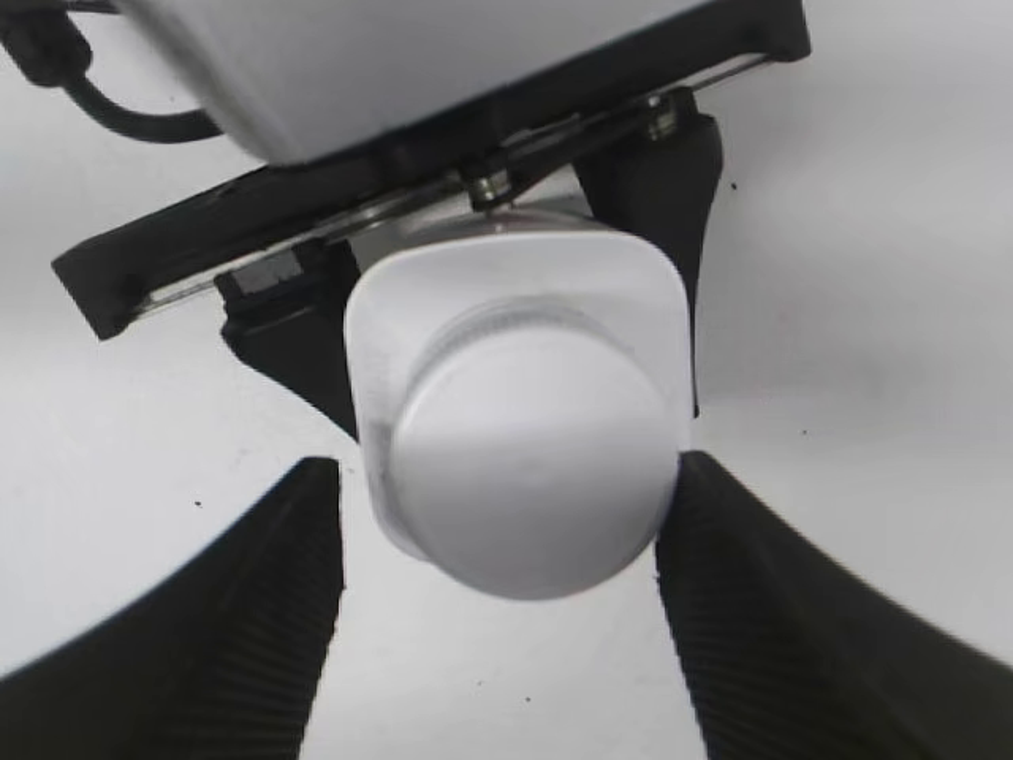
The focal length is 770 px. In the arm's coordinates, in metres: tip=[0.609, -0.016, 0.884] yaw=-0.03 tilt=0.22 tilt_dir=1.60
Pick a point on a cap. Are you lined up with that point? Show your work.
Cap: at (529, 477)
Spot straight below the gripper: (502, 513)
Error right in the image ≈ 0.004 m
Error up in the image ≈ 0.013 m
Image right, in the arm's axes = (cos(yaw), sin(yaw)) = (cos(-0.03), sin(-0.03)) = (1.000, -0.030)
Image up, in the arm's axes = (-sin(yaw), cos(yaw)) = (0.030, 1.000)
Move = error right × image right + error up × image up = 0.004 × (1.000, -0.030) + 0.013 × (0.030, 1.000) = (0.004, 0.013) m
New position = tip + move = (0.609, -0.016) + (0.004, 0.013) = (0.613, -0.003) m
Length of the move = √(0.004² + 0.013²) = 0.014 m
Lined up (within 0.02 m)? 0.014 < 0.02, so yes
